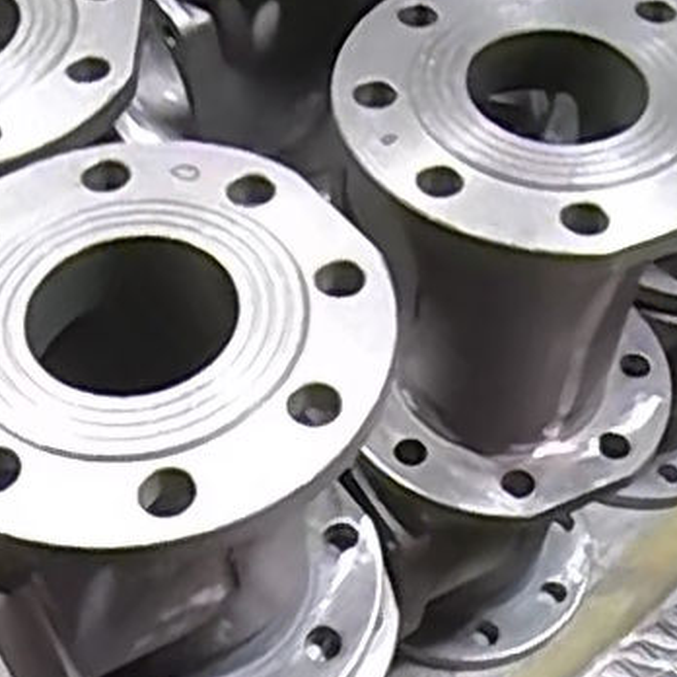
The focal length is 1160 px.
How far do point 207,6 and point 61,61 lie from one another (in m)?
0.108

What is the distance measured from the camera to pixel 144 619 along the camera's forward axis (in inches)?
18.58

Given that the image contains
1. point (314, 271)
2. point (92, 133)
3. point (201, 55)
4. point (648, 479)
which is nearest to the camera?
point (314, 271)

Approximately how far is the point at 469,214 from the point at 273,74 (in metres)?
0.230

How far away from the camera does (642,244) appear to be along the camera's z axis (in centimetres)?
46.7

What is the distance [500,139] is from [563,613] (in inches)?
17.54

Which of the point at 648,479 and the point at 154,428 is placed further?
the point at 648,479

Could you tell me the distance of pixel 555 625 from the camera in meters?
0.824

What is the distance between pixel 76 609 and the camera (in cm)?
43.6

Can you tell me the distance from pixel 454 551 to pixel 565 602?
16.6 cm

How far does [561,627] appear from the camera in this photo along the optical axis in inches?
32.46

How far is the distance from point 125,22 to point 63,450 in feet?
0.768

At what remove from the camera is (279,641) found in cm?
56.5

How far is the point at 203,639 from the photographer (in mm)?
525

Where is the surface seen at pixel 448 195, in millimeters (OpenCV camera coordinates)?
(45, -58, 482)

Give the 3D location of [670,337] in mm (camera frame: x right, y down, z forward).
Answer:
(225, 0, 789)

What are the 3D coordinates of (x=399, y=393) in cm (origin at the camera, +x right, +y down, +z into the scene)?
(3.4, 3.1, 65.1)

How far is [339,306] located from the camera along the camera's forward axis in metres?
0.436

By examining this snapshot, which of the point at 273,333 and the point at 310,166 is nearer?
the point at 273,333

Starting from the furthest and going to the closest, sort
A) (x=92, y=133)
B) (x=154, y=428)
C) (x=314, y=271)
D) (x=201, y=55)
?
(x=201, y=55) > (x=92, y=133) > (x=314, y=271) > (x=154, y=428)

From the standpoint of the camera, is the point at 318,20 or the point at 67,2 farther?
the point at 318,20

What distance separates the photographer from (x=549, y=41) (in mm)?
540

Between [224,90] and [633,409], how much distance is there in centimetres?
28.7
